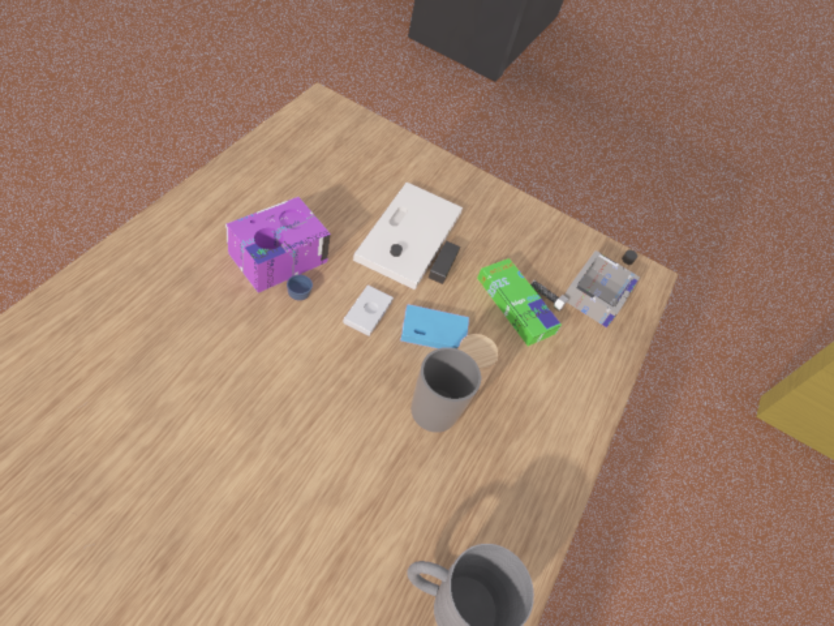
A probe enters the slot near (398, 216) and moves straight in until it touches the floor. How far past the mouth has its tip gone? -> 0.3 inches
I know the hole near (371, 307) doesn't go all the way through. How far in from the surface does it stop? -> 0.2 inches
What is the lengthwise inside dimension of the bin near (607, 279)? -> 2.7 inches
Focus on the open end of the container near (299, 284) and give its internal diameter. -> 1.1 inches
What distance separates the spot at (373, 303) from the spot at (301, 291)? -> 3.4 inches
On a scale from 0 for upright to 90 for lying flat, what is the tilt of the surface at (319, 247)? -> 0 degrees
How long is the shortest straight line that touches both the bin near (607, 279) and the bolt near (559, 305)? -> 0.2 inches
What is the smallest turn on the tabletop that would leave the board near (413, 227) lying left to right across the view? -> 66 degrees
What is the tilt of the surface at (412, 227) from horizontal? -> 0 degrees
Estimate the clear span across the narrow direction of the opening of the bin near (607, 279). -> 2.2 inches
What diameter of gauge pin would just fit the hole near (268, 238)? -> 1.3 inches
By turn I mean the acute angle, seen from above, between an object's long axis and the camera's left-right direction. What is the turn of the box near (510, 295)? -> 59 degrees
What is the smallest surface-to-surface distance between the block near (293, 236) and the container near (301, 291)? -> 0.3 inches
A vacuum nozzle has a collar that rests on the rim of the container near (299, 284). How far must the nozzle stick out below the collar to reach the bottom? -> 0.4 inches
